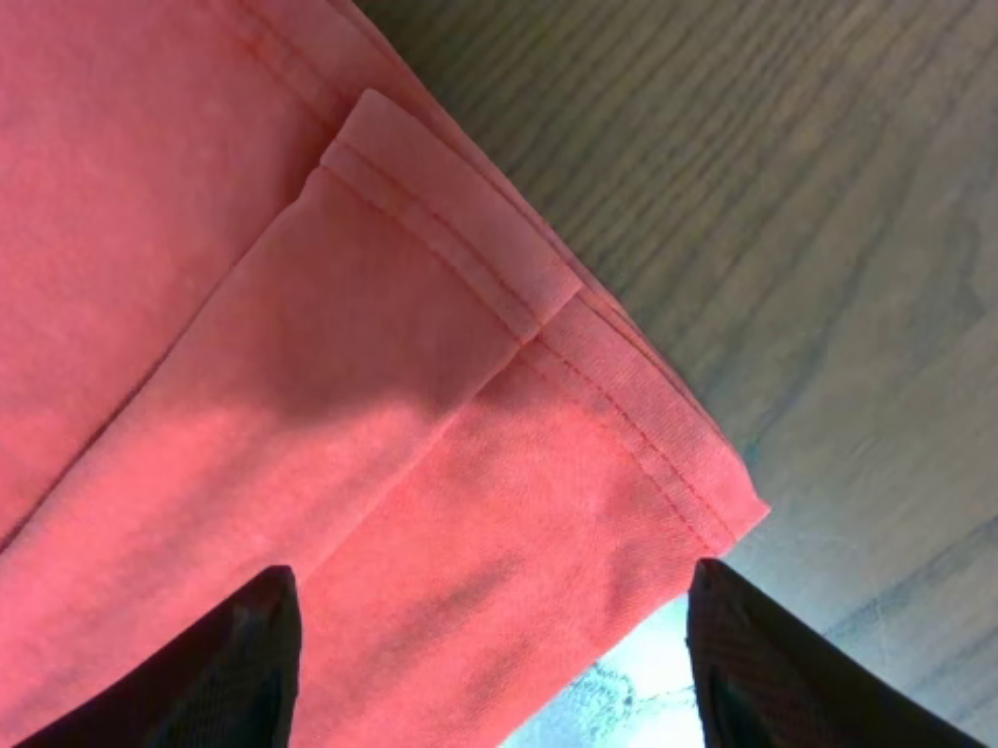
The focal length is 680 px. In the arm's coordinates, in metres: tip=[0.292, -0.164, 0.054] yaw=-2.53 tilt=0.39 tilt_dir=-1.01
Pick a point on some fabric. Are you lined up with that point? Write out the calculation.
Fabric: at (229, 343)
Spot straight below the gripper: (484, 510)
Offset right in the picture: about -0.058 m
Offset up in the picture: about 0.038 m
Picture right, in the arm's axes = (cos(yaw), sin(yaw)) = (cos(-2.53), sin(-2.53)) = (-0.819, -0.574)
Picture up, in the arm's axes = (-sin(yaw), cos(yaw)) = (0.574, -0.819)
Move = offset right * picture right + offset up * picture up = -0.058 * (-0.819, -0.574) + 0.038 * (0.574, -0.819) = (0.069, 0.002) m
New position = tip + move = (0.292, -0.164) + (0.069, 0.002) = (0.361, -0.162) m
Length of the move = sqrt(0.069^2 + 0.002^2) = 0.069 m
Lined up (within 0.02 m)? 0.069 >= 0.02, so no
